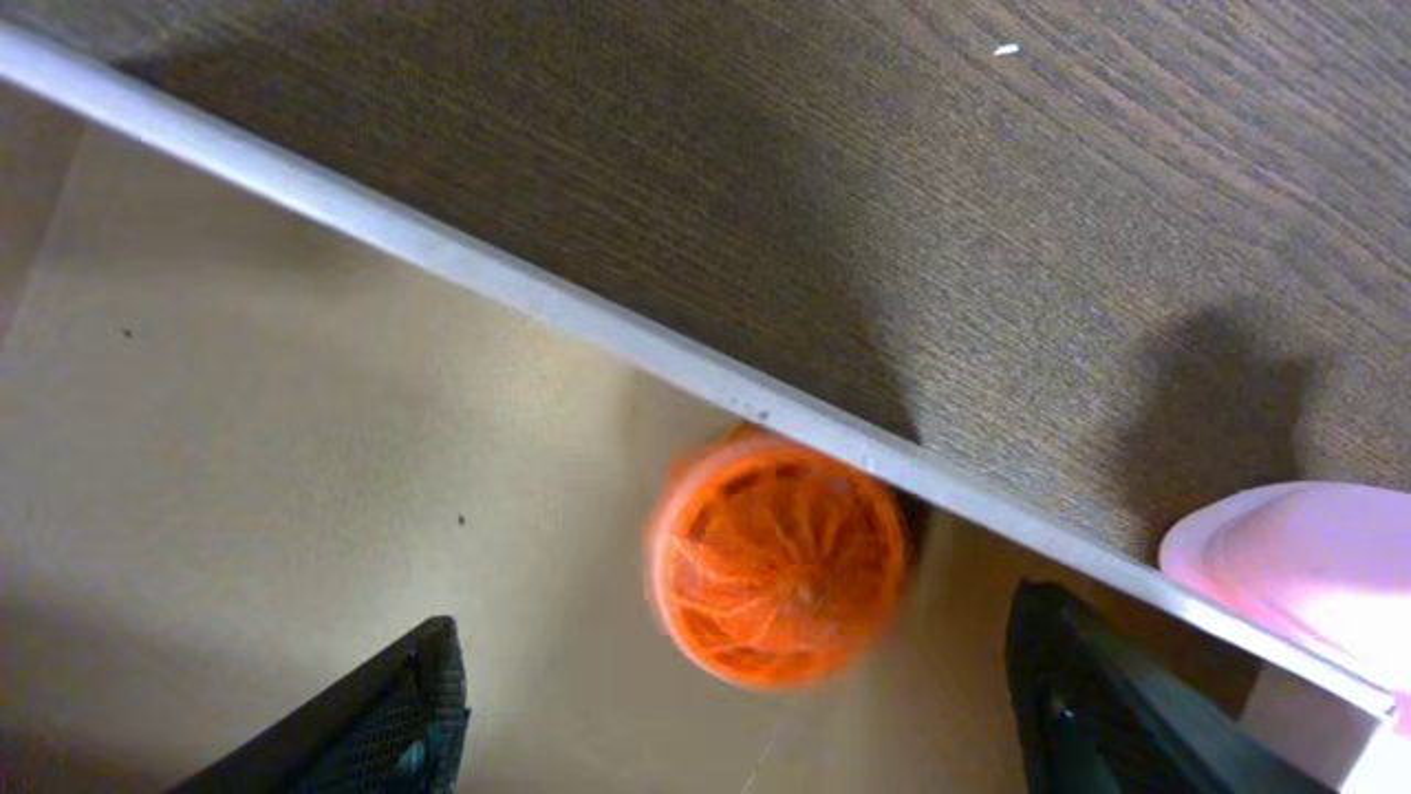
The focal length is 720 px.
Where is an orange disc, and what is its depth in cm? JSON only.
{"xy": [777, 541], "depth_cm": 14.0}
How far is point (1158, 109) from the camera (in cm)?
16.8
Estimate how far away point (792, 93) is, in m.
0.154
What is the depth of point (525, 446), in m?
0.157
